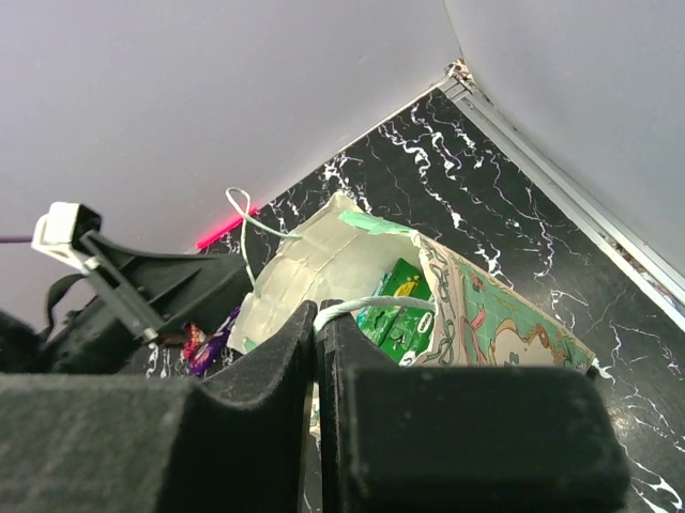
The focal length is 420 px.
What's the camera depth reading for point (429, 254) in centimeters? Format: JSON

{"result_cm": 24.6}

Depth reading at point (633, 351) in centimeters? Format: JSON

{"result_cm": 40.3}

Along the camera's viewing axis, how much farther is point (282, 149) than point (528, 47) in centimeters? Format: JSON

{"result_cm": 34.0}

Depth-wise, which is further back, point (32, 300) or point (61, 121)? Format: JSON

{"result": "point (32, 300)"}

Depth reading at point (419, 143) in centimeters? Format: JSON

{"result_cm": 71.5}

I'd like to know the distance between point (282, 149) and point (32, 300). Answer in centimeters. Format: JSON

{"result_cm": 64.5}

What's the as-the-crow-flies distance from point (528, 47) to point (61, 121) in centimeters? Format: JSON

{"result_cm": 70.3}

